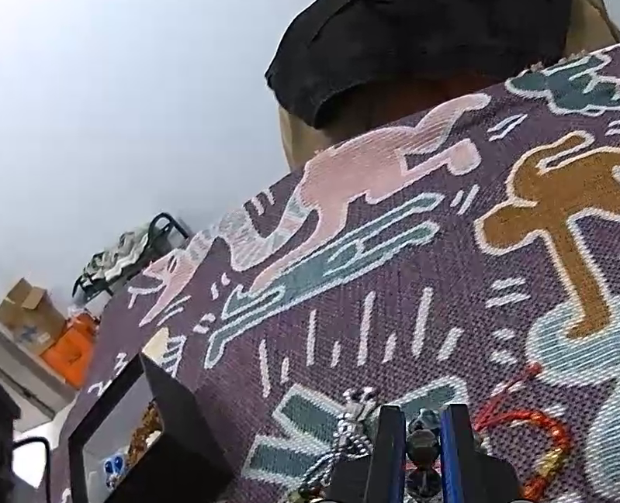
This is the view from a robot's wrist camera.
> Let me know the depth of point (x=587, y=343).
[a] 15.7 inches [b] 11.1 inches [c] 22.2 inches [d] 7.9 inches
[d]
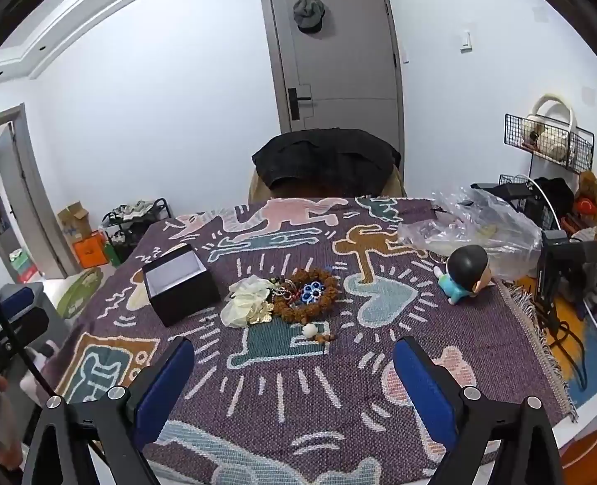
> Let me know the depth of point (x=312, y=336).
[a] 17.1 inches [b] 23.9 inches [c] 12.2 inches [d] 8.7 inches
[c]
